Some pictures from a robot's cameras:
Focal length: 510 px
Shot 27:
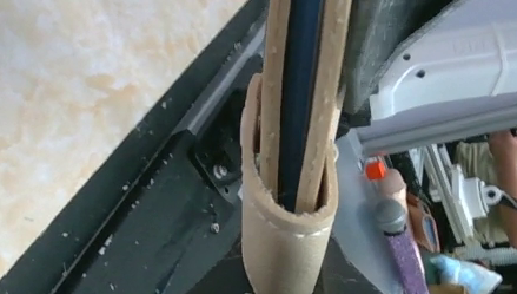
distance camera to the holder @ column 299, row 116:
3.0 inches
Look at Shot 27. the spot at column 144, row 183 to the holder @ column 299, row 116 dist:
13.6 inches
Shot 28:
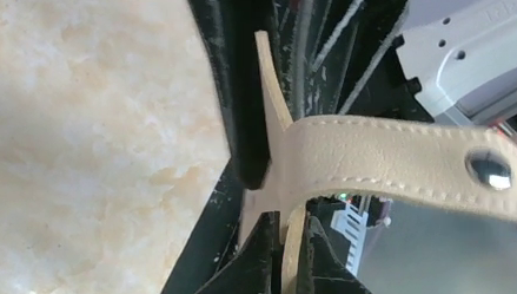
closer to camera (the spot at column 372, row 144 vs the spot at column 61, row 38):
the spot at column 372, row 144
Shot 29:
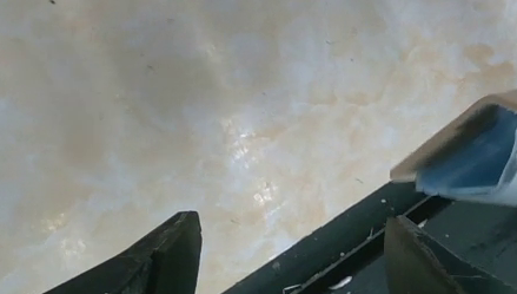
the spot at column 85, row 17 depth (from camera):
8.6 inches
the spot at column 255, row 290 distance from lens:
11.0 inches
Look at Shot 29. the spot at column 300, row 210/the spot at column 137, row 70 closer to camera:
the spot at column 137, row 70
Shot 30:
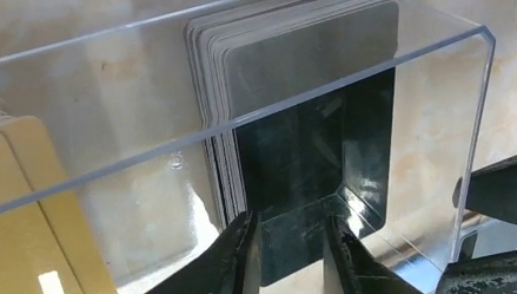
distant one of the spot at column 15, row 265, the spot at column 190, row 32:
the spot at column 190, row 32
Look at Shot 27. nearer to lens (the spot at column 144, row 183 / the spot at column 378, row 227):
the spot at column 144, row 183
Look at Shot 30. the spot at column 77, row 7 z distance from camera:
5.2 inches
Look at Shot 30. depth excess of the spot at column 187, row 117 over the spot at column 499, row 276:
1.4 inches
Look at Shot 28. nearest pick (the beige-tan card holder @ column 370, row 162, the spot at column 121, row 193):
the beige-tan card holder @ column 370, row 162
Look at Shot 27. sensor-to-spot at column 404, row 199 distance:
34.7 inches
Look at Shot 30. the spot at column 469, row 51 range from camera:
8.4 inches
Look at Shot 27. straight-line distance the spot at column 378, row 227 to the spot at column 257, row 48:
15.6 inches
